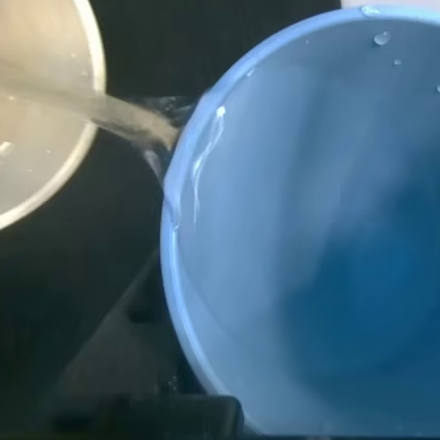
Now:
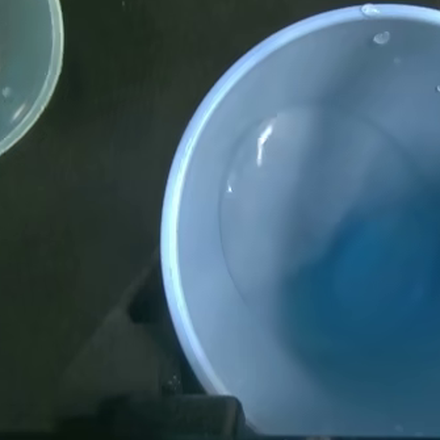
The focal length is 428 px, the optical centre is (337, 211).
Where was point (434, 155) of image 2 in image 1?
moved
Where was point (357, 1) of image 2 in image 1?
hidden
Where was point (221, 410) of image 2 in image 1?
on the gripper
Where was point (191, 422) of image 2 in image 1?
on the gripper
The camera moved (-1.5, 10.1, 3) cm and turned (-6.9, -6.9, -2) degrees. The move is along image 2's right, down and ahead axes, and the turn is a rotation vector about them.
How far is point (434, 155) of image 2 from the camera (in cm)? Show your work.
In image 1: it moved, so can't triangulate
Depth ≈ 11.0 cm
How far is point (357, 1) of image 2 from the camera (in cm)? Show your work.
In image 1: hidden, so can't triangulate
Depth ≈ 30.0 cm
